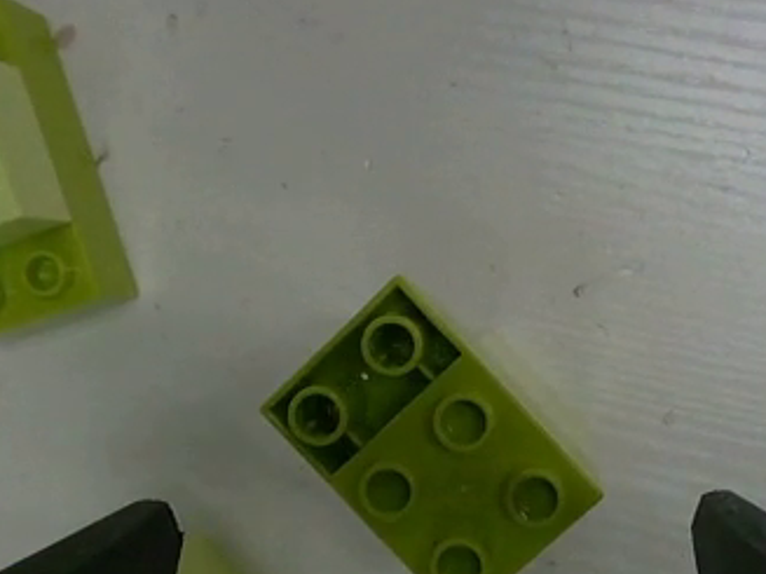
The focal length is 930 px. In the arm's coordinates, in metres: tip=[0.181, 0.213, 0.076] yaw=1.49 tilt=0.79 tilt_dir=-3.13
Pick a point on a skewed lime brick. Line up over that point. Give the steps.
Skewed lime brick: at (462, 472)
Spot straight below the gripper: (433, 515)
Error right in the image ≈ 0.004 m
Error up in the image ≈ 0.007 m
Image right, in the arm's axes = (cos(yaw), sin(yaw)) = (cos(1.49), sin(1.49)) = (0.081, 0.997)
Image up, in the arm's axes = (-sin(yaw), cos(yaw)) = (-0.997, 0.081)
Move = error right × image right + error up × image up = 0.004 × (0.081, 0.997) + 0.007 × (-0.997, 0.081) = (-0.007, 0.005) m
Target = tip + move = (0.181, 0.213) + (-0.007, 0.005) = (0.174, 0.218) m
Distance to move = √((-0.007)² + 0.005²) = 0.009 m
Lined up to begin with (within 0.02 m)? 0.009 < 0.02, so yes
